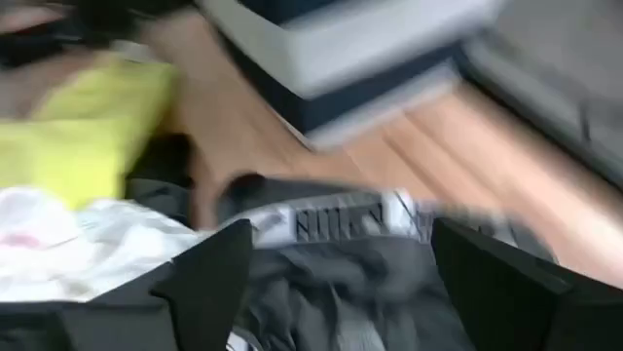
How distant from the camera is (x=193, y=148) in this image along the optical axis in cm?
35.6

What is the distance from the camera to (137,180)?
0.945 ft

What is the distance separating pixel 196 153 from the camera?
0.354 meters

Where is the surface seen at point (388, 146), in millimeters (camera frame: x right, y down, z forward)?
(77, -31, 343)

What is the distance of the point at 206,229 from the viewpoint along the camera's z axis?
30.4 centimetres

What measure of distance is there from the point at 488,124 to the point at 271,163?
9.62 inches

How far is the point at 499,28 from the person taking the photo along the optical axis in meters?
0.425

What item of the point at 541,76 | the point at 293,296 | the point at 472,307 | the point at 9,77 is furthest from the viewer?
the point at 9,77

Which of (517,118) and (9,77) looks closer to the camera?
(517,118)

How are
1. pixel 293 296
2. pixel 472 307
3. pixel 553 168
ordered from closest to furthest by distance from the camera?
pixel 472 307
pixel 293 296
pixel 553 168

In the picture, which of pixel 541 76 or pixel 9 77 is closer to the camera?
pixel 541 76

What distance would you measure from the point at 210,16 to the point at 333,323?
0.315m

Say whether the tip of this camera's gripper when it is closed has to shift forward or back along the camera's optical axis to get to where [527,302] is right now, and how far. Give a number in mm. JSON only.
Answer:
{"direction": "back", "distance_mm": 44}

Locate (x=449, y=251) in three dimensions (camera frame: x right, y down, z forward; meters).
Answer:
(0.039, 0.022, 0.094)

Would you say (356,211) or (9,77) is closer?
(356,211)

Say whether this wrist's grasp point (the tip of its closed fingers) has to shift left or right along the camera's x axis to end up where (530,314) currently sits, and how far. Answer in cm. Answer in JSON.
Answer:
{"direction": "right", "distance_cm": 3.3}

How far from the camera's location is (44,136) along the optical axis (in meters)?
0.279

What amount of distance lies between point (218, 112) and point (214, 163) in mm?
75

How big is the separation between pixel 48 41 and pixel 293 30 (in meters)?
0.470

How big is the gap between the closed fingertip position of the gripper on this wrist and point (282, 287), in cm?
11.9

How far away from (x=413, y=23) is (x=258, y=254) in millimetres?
239

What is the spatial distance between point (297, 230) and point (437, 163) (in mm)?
177

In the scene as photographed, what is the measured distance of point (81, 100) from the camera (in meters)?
0.376

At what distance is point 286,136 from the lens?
359 millimetres

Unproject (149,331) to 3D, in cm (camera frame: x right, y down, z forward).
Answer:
(-2.7, 2.5, 5.1)

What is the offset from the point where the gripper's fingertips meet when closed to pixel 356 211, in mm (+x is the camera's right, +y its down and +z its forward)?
(18, 8, 126)

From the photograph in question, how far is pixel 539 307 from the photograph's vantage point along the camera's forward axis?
62 mm
